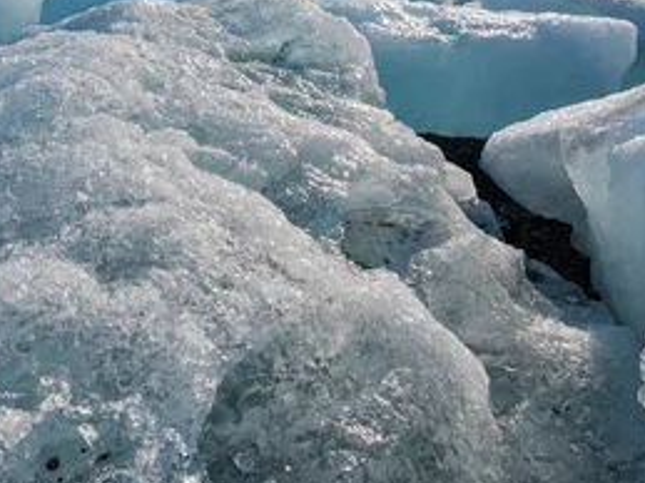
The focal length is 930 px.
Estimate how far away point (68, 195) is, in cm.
199.2
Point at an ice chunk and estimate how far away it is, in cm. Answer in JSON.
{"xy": [486, 63], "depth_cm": 416.4}
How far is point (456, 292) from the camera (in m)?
2.223
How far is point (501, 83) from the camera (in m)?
4.158
